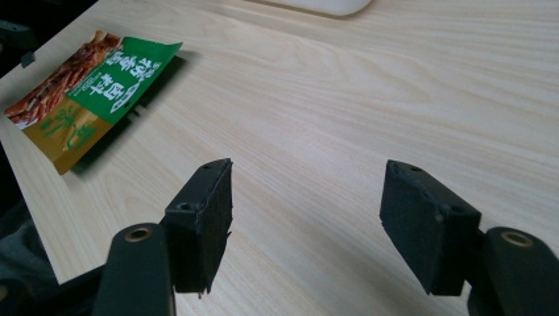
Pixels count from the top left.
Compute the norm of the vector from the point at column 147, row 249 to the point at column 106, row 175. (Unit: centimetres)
21.8 centimetres.
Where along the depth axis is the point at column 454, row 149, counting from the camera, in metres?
0.154 metres.
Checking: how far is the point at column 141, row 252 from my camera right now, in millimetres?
60 millimetres.
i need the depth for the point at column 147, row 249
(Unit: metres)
0.060 metres.
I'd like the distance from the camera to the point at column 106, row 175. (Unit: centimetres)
24.3 centimetres.
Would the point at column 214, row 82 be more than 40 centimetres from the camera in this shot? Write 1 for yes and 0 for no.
0
